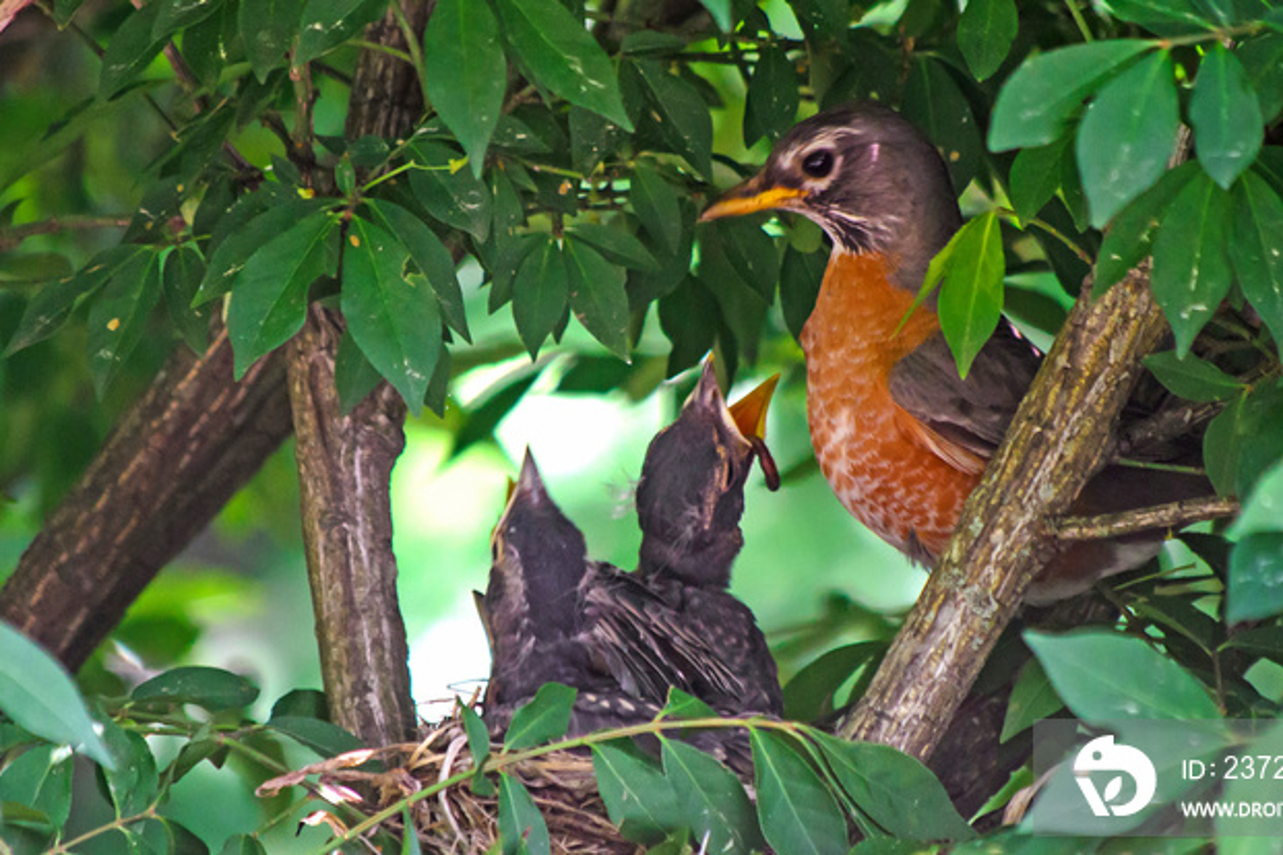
How far does the camera sit from the baby bird seen at [643, 602]? No need to be exact. Don't use digits.
Answer:
Seven hundred twenty-three millimetres
distance from camera to the adult robin seen at [901, 360]? No need to be exact. Don't use digits.
Answer:
Seven hundred five millimetres
Please report the distance between the lens and the nest seen at [476, 814]. No need to be exact. Don't use digits.
Answer:
Six hundred thirty-nine millimetres
